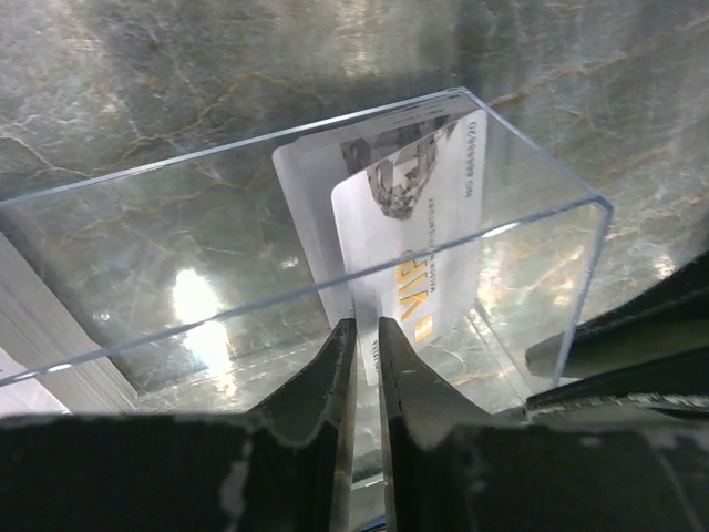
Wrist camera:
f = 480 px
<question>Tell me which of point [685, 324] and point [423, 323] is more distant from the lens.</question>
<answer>The farther one is point [423, 323].</answer>
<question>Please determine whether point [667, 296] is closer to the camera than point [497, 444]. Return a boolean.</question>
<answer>false</answer>
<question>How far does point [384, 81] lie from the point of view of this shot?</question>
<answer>13.3 cm, roughly.</answer>
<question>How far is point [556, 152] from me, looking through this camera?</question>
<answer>Roughly 16.8 cm from the viewpoint.</answer>
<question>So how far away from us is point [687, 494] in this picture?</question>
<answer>2.9 cm, roughly.</answer>
